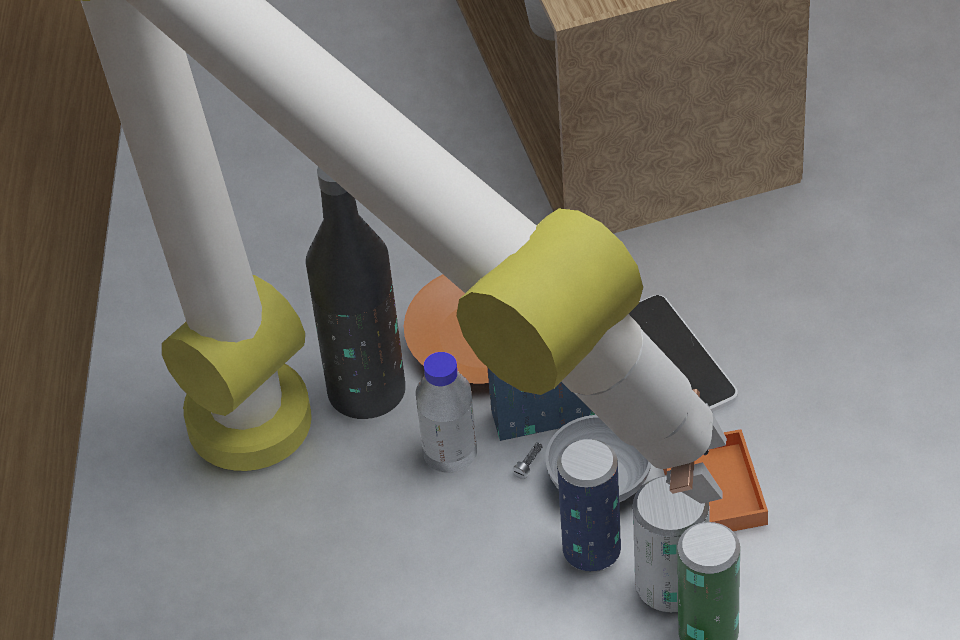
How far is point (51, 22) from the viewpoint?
4.308 m

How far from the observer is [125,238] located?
2.701 meters

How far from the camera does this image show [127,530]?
2455mm

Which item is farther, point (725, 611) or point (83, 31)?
point (83, 31)

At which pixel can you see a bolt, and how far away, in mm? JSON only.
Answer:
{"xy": [524, 465], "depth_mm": 2457}

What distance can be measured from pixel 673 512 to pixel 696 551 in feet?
0.180

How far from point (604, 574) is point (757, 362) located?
287 mm

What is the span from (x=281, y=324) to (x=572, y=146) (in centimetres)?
34.7

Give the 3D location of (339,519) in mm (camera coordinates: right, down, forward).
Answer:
(-130, 184, 2448)

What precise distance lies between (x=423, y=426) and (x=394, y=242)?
11.61 inches

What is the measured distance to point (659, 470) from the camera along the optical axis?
246.2 cm

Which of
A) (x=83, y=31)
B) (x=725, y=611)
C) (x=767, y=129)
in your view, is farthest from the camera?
(x=83, y=31)

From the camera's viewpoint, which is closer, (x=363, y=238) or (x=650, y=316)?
(x=363, y=238)

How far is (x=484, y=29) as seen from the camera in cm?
286.2

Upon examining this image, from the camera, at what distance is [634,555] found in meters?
2.336

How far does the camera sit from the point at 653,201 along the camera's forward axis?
2646 millimetres

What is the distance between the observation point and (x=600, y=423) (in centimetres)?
246.6

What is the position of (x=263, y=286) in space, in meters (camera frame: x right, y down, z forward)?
(-0.198, -0.031, 2.426)
